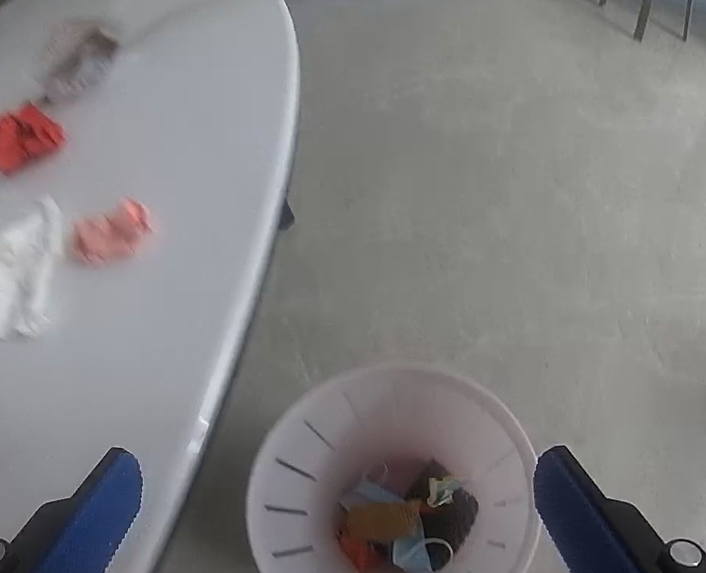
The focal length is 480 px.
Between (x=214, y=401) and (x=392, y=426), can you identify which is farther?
(x=392, y=426)

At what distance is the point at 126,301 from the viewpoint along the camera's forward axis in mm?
225

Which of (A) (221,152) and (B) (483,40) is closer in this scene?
(A) (221,152)

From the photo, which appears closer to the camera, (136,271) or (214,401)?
(214,401)

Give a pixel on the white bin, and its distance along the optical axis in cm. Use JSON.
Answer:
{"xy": [307, 481], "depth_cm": 47.2}

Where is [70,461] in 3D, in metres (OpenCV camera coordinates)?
(-0.133, 0.081, 0.186)

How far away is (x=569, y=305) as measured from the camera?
38.49 inches

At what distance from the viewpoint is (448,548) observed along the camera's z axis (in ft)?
1.641

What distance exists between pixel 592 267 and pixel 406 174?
523 millimetres

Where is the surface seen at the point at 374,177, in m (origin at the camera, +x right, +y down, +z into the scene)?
(0.056, -0.285, 1.224)

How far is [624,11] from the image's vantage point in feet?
5.162

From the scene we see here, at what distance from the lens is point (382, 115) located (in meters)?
1.343

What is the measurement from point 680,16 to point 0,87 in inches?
96.51

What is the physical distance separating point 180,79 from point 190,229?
15.6 cm

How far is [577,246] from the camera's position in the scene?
105.0 centimetres

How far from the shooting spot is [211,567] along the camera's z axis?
795mm

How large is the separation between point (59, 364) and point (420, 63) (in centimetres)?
151.4

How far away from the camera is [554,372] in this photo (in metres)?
0.909
